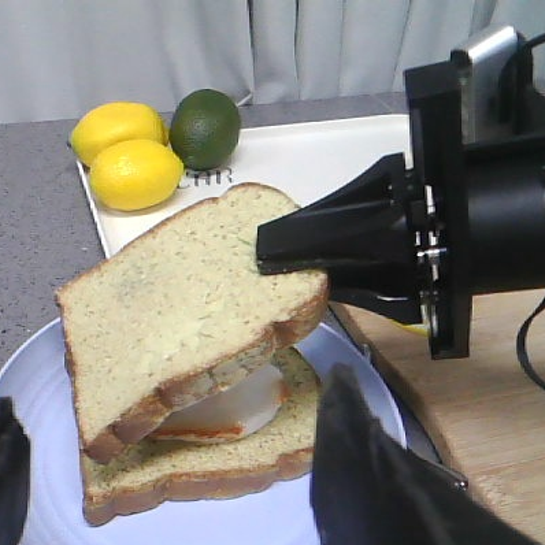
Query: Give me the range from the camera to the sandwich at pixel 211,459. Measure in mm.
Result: The z-distance from the camera to the sandwich at pixel 211,459 is 345 mm.
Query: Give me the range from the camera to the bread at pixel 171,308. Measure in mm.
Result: The z-distance from the camera to the bread at pixel 171,308 is 316 mm.
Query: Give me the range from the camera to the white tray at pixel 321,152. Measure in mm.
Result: The z-distance from the camera to the white tray at pixel 321,152 is 672 mm.
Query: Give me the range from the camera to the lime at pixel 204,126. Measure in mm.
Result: The z-distance from the camera to the lime at pixel 204,126 is 601 mm.
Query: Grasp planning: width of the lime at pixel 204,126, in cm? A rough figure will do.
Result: Width-wise, the lime at pixel 204,126 comes in at 6 cm.
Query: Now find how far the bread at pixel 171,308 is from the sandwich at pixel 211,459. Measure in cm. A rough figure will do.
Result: Measured point to point, the sandwich at pixel 211,459 and the bread at pixel 171,308 are 9 cm apart.
